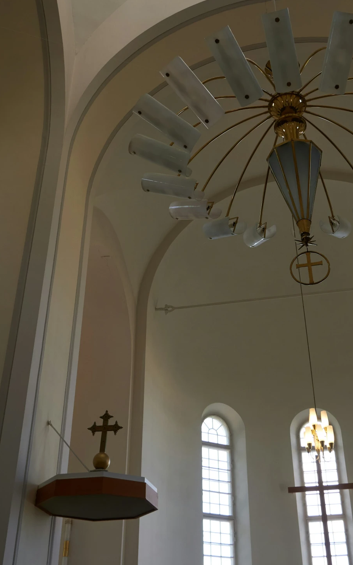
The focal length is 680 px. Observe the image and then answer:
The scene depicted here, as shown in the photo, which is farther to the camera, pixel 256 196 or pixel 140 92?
pixel 256 196

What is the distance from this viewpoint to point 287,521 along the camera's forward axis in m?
9.98

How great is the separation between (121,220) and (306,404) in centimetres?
428

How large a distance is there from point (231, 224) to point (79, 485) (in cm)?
209

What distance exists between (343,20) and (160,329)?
6.62 meters

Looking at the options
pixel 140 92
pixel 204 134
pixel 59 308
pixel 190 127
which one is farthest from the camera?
pixel 204 134

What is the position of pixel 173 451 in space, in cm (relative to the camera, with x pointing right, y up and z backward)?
(-3, -235, -968)

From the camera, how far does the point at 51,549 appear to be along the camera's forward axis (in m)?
5.18

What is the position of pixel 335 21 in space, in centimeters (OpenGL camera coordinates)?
(92, 151, -383)

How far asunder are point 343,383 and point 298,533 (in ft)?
7.59

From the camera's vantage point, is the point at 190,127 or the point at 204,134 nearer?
the point at 190,127

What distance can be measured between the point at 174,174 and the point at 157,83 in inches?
71.1

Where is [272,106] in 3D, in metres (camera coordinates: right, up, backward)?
(0.67, 1.23, -4.67)

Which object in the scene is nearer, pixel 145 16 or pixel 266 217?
pixel 145 16

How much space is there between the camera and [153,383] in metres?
9.32

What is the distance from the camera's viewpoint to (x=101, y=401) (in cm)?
876

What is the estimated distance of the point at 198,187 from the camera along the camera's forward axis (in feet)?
29.3

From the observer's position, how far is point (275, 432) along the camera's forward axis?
10571 millimetres

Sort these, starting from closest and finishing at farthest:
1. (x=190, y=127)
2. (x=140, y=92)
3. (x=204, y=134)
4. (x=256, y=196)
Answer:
(x=190, y=127)
(x=140, y=92)
(x=204, y=134)
(x=256, y=196)

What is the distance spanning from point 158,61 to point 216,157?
2.19 metres

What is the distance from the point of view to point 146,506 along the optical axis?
5283mm

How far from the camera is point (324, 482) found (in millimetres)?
10305

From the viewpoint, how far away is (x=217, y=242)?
10.7 meters
